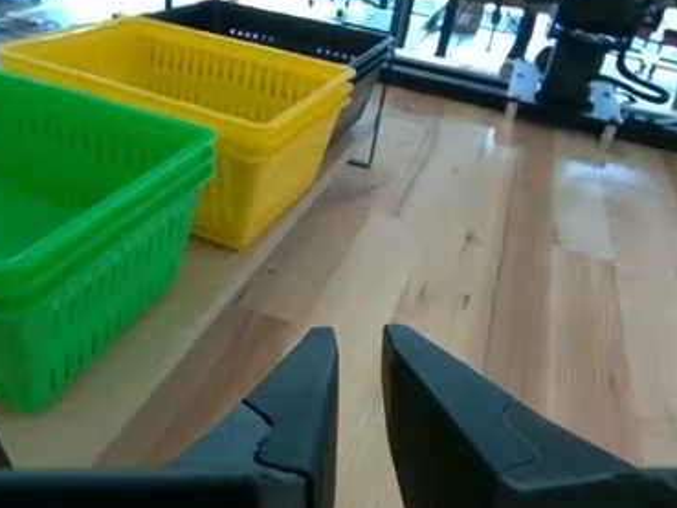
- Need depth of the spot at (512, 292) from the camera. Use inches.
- 15.2 inches.
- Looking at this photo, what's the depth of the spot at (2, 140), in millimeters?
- About 266 millimeters.
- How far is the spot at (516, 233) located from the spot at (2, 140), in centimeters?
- Looks like 34.6 centimeters.
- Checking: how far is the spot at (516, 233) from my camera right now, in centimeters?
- 45.3 centimeters from the camera.
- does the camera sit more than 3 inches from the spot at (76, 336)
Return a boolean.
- true
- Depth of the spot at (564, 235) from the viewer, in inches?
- The spot at (564, 235) sits about 18.3 inches away.
